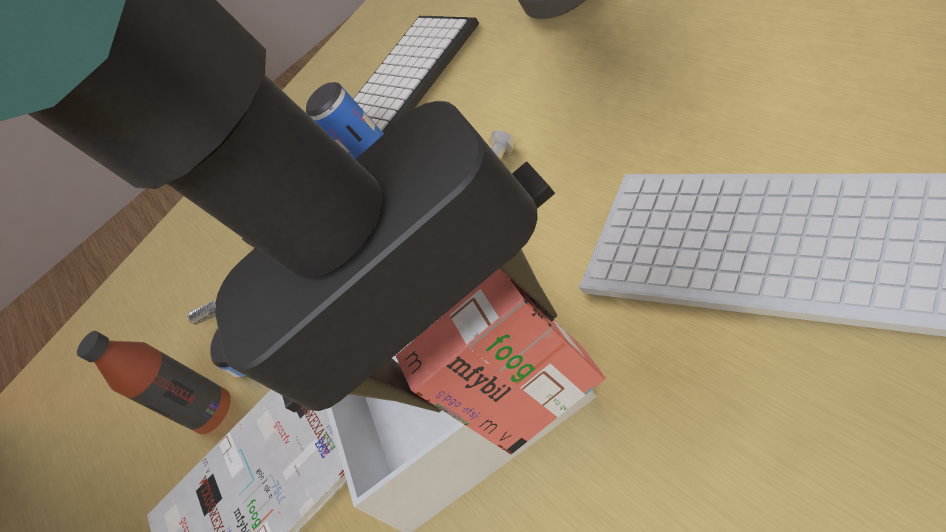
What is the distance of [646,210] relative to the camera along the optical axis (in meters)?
0.661

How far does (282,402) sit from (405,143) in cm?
59.0

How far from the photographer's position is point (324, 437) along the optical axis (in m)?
0.722

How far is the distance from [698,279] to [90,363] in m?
0.899

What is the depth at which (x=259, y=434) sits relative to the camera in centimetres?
77.4

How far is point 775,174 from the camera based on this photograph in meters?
0.611

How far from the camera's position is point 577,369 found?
0.336 meters

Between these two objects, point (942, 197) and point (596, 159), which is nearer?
point (942, 197)

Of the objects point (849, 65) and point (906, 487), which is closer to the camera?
point (906, 487)

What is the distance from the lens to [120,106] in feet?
0.570

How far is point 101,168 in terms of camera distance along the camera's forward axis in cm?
337.8

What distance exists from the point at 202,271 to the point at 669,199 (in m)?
0.697

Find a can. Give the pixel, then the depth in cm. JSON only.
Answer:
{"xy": [342, 118], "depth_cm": 85.7}

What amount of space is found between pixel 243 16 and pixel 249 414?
2838 mm

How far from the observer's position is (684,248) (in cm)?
61.7

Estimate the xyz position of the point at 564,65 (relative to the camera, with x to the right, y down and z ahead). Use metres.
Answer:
(0.110, -0.241, 0.873)

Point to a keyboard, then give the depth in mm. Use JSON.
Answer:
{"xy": [781, 246], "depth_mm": 567}

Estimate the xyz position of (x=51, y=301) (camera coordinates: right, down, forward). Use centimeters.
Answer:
(-195.0, 16.2, 335.8)

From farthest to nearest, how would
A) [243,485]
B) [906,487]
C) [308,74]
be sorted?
[308,74] > [243,485] > [906,487]
